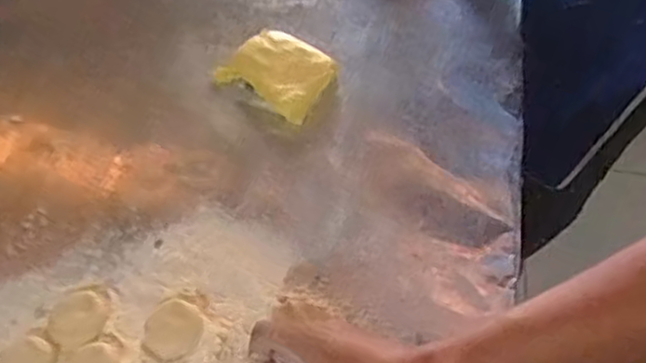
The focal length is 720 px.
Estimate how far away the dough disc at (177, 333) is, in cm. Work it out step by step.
Opposite edges: (173, 297), (173, 361)
Real size ≈ 5.6 cm
Size in the image = 361 - 297 = 64 px
Depth = focal length × real size / size in the image = 720 × 5.6 / 64 = 63.0 cm
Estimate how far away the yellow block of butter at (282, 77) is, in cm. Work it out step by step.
Opposite edges: (234, 50), (322, 98)
Real size ≈ 11.0 cm
Size in the image = √((322 - 234)² + (98 - 50)²) = 100 px
Depth = focal length × real size / size in the image = 720 × 11.0 / 100 = 79.2 cm
